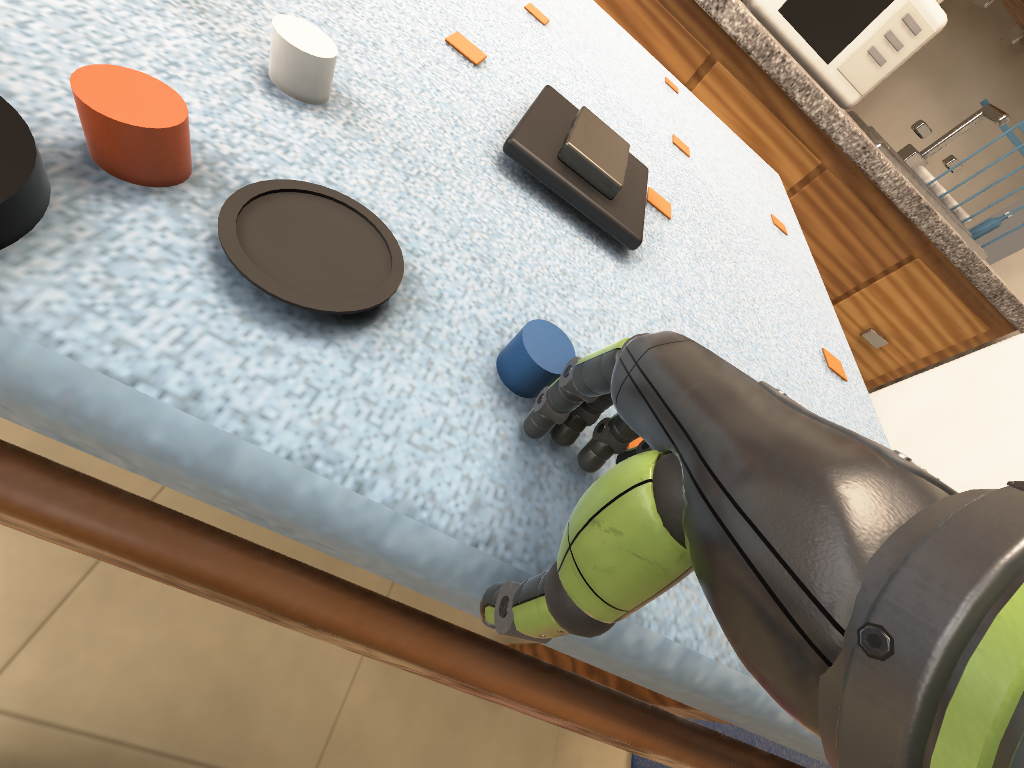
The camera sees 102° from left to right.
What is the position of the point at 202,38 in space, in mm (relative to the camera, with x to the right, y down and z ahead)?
(-175, -195, 234)

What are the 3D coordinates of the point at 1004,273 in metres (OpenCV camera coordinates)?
(2.458, -0.551, 2.062)

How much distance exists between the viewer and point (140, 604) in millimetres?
649

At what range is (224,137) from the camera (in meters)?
0.21

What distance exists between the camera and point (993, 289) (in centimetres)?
155.7

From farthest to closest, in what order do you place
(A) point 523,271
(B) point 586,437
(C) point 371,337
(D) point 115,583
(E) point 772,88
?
1. (E) point 772,88
2. (D) point 115,583
3. (A) point 523,271
4. (B) point 586,437
5. (C) point 371,337

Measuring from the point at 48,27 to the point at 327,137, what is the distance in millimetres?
117

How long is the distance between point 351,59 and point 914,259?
7.044 feet

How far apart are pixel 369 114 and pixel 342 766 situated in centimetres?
92.1

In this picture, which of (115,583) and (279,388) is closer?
(279,388)

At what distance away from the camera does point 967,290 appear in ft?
5.40

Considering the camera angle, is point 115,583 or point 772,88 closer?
point 115,583

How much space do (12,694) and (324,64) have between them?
874 mm

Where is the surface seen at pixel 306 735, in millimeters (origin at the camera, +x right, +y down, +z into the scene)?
(-335, 573, 674)

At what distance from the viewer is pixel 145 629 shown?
639 mm

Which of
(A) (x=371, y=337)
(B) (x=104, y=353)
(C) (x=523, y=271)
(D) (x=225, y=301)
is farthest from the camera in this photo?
(C) (x=523, y=271)

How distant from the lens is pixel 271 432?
0.516ft

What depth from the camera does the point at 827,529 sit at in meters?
0.06

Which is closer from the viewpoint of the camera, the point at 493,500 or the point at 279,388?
the point at 279,388

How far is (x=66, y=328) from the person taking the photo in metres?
0.14

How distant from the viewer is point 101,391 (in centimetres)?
14.2

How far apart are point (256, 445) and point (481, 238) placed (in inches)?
7.41

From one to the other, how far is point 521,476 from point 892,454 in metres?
0.15
